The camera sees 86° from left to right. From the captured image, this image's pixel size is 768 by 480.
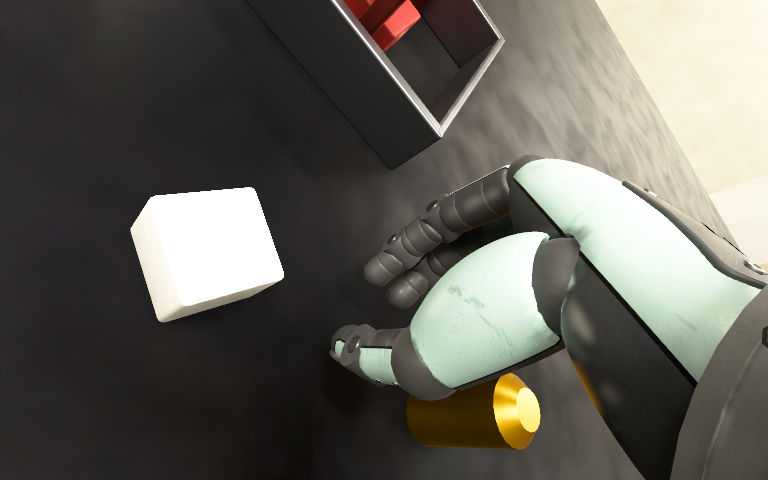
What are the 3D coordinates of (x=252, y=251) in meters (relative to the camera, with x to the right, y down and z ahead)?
(-0.043, 0.004, 0.132)

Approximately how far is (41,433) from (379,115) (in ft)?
0.593

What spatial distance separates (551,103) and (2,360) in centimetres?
49.7

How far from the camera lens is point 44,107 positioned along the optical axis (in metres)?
0.132

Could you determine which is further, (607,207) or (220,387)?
(220,387)

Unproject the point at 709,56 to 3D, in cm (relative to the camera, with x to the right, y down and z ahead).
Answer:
(300.0, -169.1, 377.0)

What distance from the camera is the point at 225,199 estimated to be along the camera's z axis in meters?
0.132

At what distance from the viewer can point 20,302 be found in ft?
0.370

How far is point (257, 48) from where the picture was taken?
20.0 cm

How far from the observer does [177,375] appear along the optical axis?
0.132 meters

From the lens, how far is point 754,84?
3768 mm

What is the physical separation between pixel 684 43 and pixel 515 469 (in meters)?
4.876

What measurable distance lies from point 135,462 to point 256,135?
12.9 centimetres

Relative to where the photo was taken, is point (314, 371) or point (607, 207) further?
point (314, 371)

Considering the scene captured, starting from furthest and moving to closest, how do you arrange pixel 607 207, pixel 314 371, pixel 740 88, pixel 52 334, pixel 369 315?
1. pixel 740 88
2. pixel 369 315
3. pixel 314 371
4. pixel 52 334
5. pixel 607 207

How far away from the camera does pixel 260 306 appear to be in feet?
0.518

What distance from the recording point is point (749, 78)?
12.319ft

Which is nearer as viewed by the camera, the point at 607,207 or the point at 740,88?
the point at 607,207

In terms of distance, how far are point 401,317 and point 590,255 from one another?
14.3 cm

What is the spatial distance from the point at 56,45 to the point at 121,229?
0.069 m

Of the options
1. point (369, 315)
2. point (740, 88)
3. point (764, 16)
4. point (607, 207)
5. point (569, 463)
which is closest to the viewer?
point (607, 207)

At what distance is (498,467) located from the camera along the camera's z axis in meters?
0.215

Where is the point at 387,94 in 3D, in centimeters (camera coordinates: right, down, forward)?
(0.2, -7.3, 20.5)
